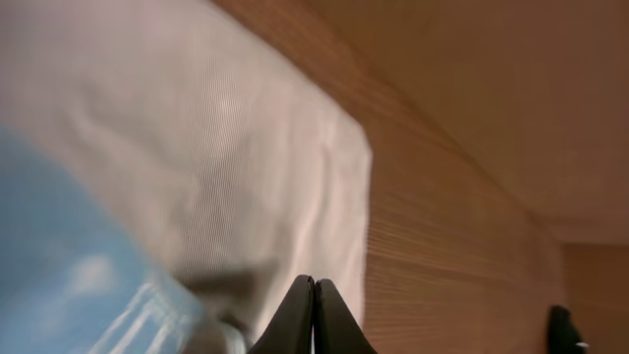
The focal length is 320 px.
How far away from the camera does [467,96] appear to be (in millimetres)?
320

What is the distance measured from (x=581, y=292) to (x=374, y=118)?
1077 millimetres

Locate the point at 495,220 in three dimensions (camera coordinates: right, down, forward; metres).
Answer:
(0.295, 0.070, 0.520)

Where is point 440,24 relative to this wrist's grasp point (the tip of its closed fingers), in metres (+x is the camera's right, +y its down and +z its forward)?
(0.094, -0.148, 0.140)

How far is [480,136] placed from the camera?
397 millimetres

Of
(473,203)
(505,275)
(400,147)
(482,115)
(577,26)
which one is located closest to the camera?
(577,26)

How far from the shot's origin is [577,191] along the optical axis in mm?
521

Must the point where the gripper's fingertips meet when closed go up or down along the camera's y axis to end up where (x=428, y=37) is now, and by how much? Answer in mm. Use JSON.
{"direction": "up", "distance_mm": 145}

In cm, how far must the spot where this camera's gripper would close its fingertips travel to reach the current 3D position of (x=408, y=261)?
23.4

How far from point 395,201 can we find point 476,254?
0.733 ft

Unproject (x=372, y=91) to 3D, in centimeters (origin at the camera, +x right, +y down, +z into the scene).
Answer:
(5.2, -7.8, 28.9)

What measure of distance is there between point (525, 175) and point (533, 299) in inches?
13.02

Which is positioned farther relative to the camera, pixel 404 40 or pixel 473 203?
pixel 473 203

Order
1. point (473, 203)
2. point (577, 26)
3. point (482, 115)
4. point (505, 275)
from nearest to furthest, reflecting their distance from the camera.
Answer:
point (577, 26) → point (482, 115) → point (473, 203) → point (505, 275)

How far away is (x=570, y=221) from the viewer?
0.712m

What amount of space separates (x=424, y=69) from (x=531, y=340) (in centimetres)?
62.3

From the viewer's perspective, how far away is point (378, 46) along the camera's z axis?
269mm

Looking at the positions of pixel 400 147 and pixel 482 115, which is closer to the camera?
pixel 400 147

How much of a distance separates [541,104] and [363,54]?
187 mm

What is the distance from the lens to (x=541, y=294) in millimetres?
715

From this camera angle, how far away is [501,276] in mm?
518

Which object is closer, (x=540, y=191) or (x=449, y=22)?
(x=449, y=22)

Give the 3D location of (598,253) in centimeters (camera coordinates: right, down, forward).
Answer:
(85.2, 22.7, 95.5)

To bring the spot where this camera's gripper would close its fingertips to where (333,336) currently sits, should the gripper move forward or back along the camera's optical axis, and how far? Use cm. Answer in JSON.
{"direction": "back", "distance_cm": 3.5}

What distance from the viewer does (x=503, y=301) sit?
0.515 m

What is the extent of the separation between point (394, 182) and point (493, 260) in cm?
31.1

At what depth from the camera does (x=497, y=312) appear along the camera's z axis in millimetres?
490
